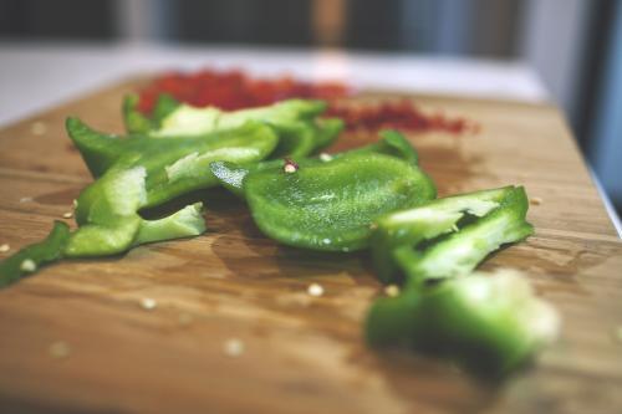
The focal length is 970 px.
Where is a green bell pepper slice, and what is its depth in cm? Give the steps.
Position in the image: (213, 119)
Edge pixels: (123, 115), (342, 127)
Size in the image = √((342 − 123)² + (127 − 115)²) = 219 px
Physical size ≈ 11.5 cm
Depth = focal length × physical size / size in the image = 970 × 11.5 / 219 = 50.9 cm
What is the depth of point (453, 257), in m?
0.405
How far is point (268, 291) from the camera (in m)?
0.402
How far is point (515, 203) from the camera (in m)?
0.438
